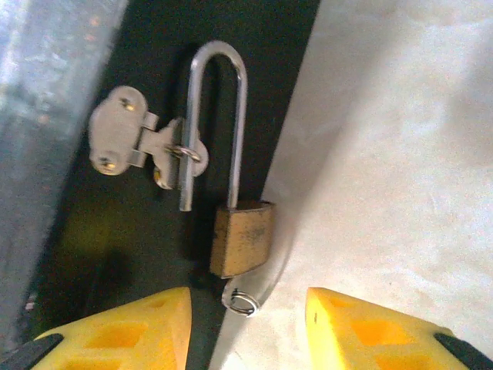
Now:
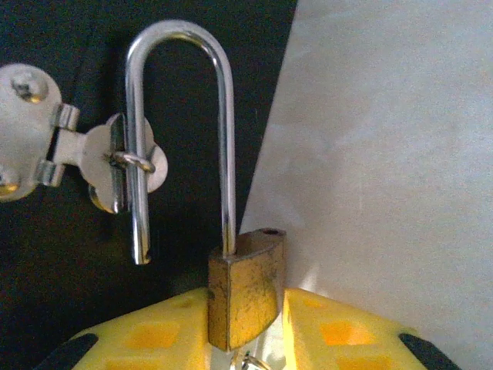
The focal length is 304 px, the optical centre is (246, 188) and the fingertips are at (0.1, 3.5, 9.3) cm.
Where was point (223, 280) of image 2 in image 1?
[225, 224]
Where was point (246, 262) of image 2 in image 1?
[243, 214]
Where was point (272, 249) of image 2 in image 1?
[262, 211]
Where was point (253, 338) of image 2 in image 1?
[241, 274]
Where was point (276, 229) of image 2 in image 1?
[271, 201]
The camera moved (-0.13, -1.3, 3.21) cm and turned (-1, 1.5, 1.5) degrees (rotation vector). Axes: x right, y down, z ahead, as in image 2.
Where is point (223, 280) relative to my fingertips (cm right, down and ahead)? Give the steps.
In image 1: (225, 224)
Lens distortion: small
Corrected for the turn = (225, 224) rotated by (1, -1.5, -1.5) degrees = (218, 219)
Disparity in y = 219 − 280 = -61 px
Pixels from centre = 219 − 188 = 31 px
Depth = (focal length × move down − pixels from centre × move ahead) / disparity = (304 × (-1.3) − 31 × 3.21) / (-61) = (-395.2 − 99.51) / (-61) = -494.71 / (-61) = 8.1 cm
Right of the camera = (x − centre x) × depth / focal length = (223 − 246) × 8.1 / 304 = -0.6 cm
Down from the camera = (y − centre y) × depth / focal length = (280 − 188) × 8.1 / 304 = 2.5 cm
From the fingertips = (right, down, depth) − fingertips = (-0.6, 2.5, 8.1) − (0.1, 3.5, 9.3) = (-0.7, -1.0, -1.2) cm
Between the fingers? maybe
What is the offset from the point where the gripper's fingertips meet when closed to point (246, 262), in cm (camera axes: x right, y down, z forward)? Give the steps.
In image 1: (243, 214)
Lens distortion: small
Corrected for the turn = (243, 214) rotated by (1, -1.5, -1.5) degrees = (236, 209)
Disparity in y = 209 − 262 = -53 px
Pixels from centre = 209 − 188 = 21 px
Depth = (focal length × move down − pixels from centre × move ahead) / disparity = (304 × (-1.3) − 21 × 3.21) / (-53) = (-395.2 − 67.41) / (-53) = -462.61 / (-53) = 8.7 cm
Right of the camera = (x − centre x) × depth / focal length = (246 − 246) × 8.7 / 304 = 0.0 cm
Down from the camera = (y − centre y) × depth / focal length = (262 − 188) × 8.7 / 304 = 2.1 cm
From the fingertips = (right, down, depth) − fingertips = (0.0, 2.1, 8.7) − (0.1, 3.5, 9.3) = (-0.1, -1.4, -0.6) cm
Between the fingers? maybe
